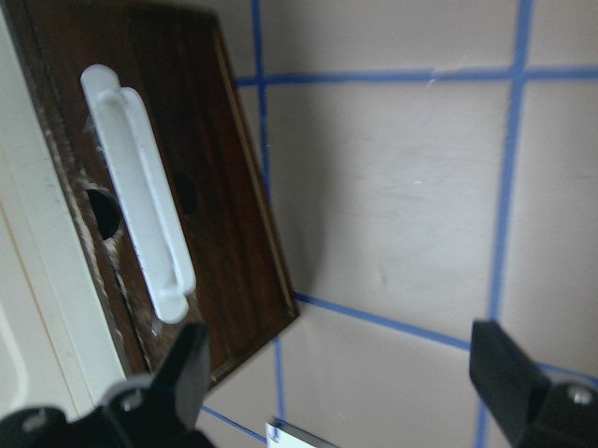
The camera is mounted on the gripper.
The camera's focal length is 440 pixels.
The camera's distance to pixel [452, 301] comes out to 0.396 m.
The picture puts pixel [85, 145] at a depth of 0.317 m.
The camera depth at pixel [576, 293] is 0.338 m.
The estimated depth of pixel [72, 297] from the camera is 0.306 m.
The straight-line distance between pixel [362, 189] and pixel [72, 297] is 0.256 m.
